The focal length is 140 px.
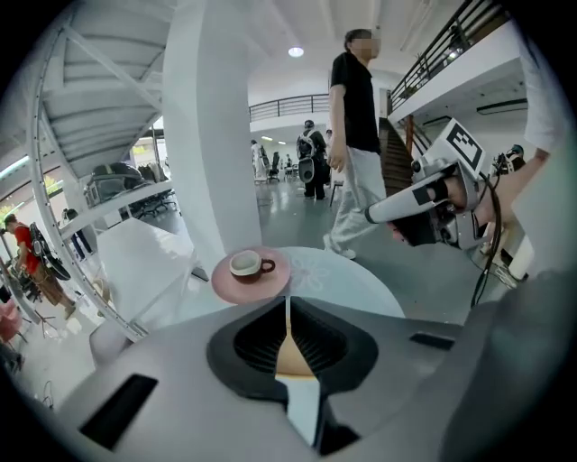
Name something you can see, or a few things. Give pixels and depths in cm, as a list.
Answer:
- container (244,266): 38.6 cm

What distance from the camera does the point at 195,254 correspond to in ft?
2.097

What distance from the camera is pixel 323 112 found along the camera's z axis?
3.997 m

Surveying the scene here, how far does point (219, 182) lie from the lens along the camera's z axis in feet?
1.277

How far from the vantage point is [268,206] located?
8.351ft

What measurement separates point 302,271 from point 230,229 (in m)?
0.295

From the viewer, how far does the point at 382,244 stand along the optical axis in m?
1.442

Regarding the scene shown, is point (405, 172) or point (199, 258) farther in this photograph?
point (405, 172)

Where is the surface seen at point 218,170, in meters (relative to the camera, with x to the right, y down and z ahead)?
(-0.212, -0.188, 0.375)

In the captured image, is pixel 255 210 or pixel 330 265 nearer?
pixel 330 265

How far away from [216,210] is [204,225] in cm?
9.3

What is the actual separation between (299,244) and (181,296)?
121.0 centimetres

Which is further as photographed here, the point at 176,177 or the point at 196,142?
the point at 176,177

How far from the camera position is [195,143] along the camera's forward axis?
0.975ft

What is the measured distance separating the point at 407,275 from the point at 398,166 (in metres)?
2.727

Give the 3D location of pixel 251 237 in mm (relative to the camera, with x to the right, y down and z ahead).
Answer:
(-163, 32, 617)

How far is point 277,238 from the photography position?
1.633 meters

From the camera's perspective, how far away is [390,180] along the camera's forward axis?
2.309 m
